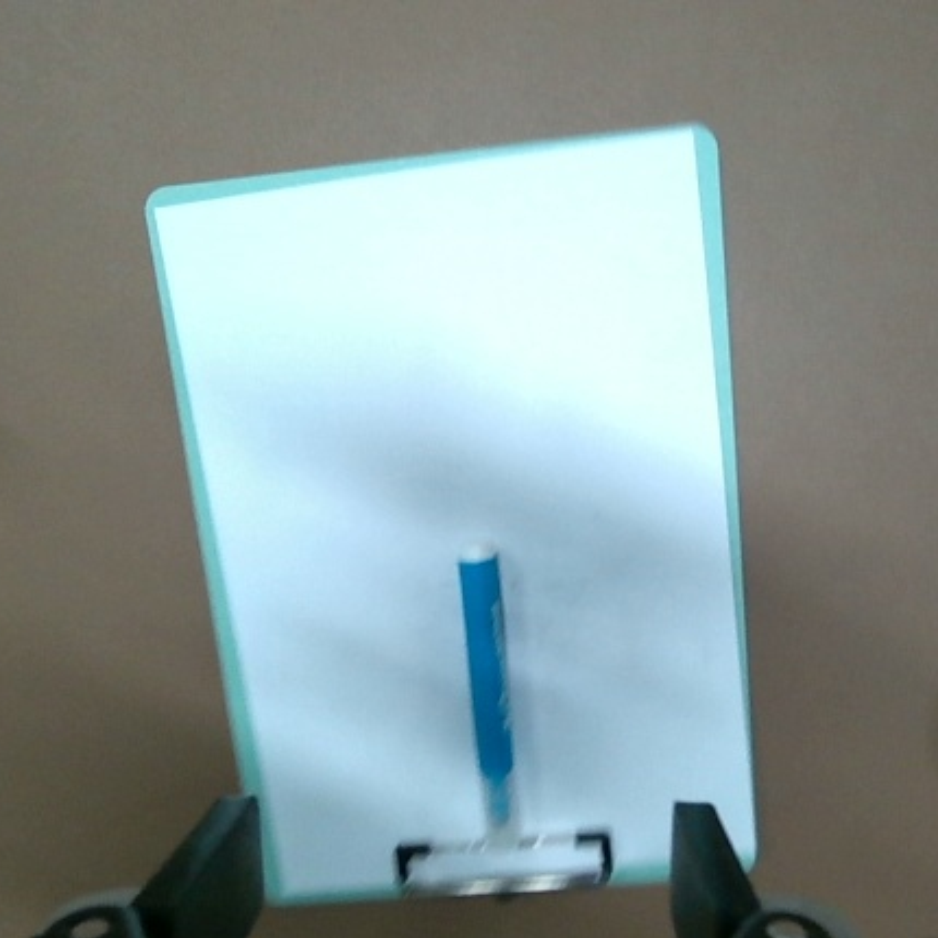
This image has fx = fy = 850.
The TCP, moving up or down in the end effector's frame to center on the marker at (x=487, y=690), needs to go 2.7 cm down.
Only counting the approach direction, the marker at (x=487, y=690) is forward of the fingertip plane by 17.8 cm.
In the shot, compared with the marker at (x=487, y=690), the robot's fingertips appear lower.
